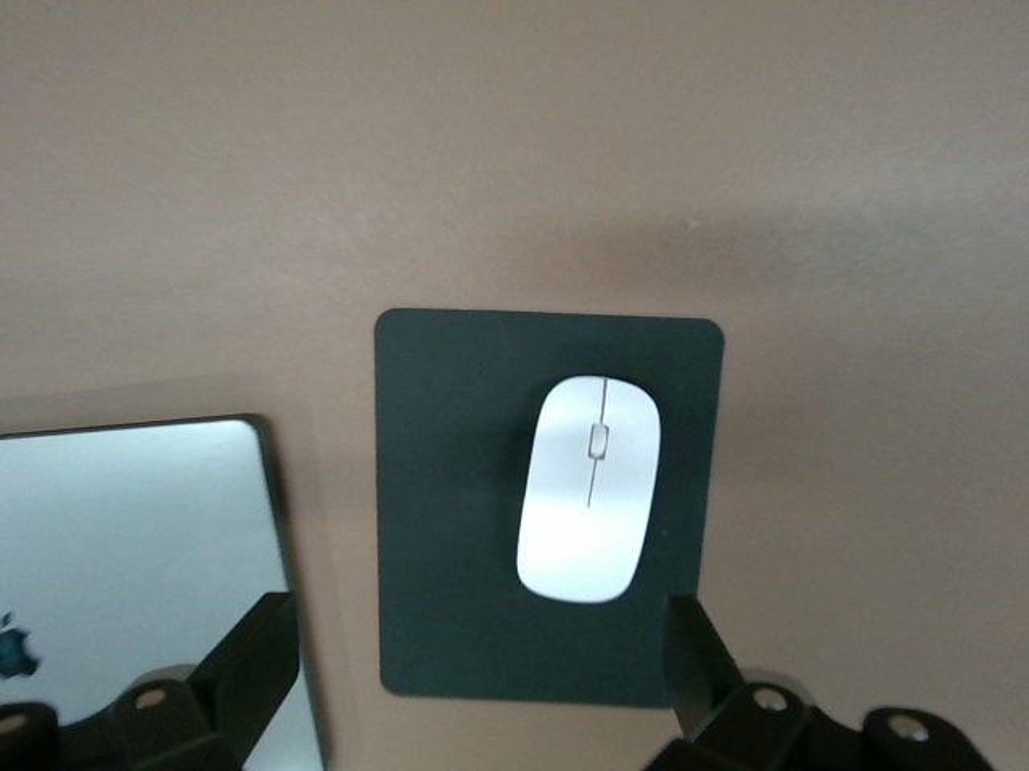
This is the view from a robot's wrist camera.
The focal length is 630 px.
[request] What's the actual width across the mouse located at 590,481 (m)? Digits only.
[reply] 0.058
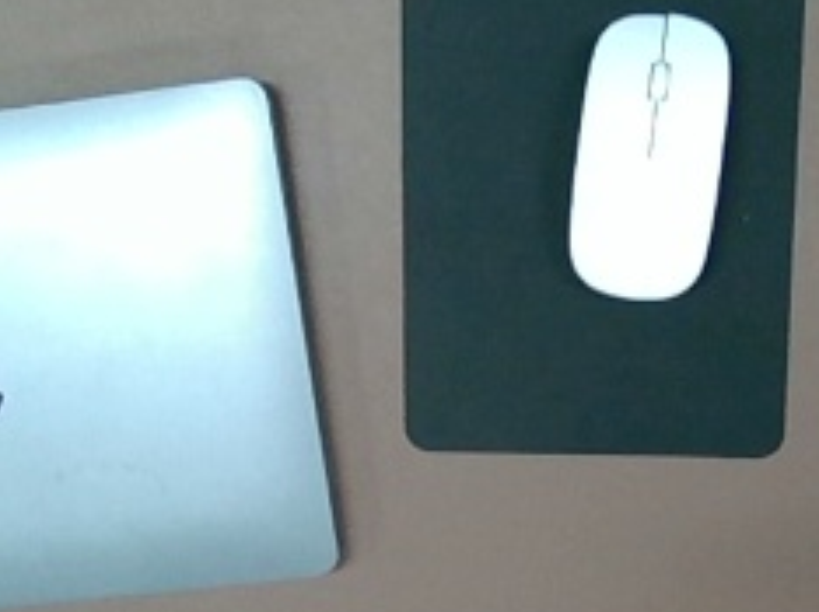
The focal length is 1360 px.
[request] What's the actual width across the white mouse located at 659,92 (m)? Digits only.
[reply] 0.056
